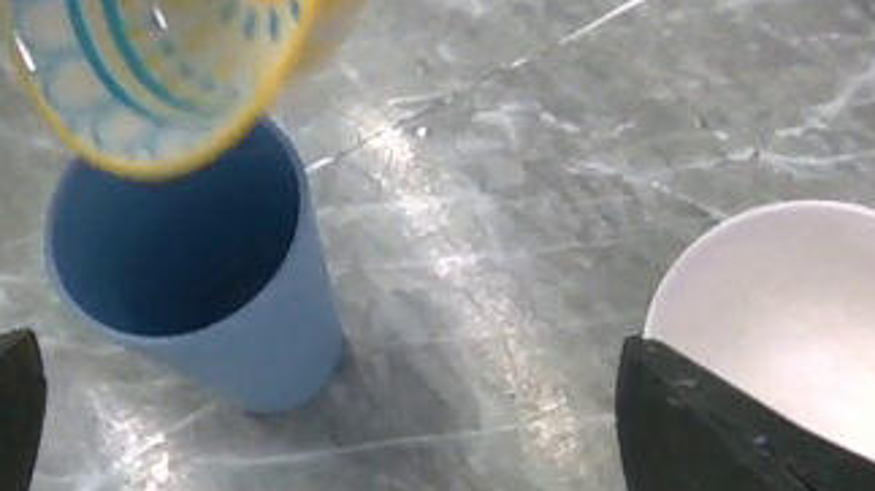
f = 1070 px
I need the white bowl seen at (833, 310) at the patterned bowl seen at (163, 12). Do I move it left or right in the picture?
Left
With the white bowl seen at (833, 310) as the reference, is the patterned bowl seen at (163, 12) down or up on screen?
Up
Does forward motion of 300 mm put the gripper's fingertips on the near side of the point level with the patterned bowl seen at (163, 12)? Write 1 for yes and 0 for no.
0
